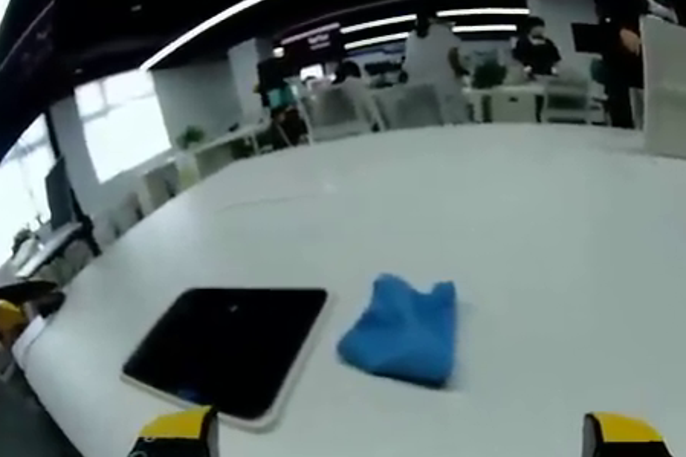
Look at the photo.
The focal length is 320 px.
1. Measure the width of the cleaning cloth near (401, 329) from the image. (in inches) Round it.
Roughly 3in
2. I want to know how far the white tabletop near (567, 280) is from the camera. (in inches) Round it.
Roughly 11in
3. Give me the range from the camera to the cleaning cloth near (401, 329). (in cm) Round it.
Roughly 25cm
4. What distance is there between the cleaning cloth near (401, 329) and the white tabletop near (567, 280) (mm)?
Roughly 174mm
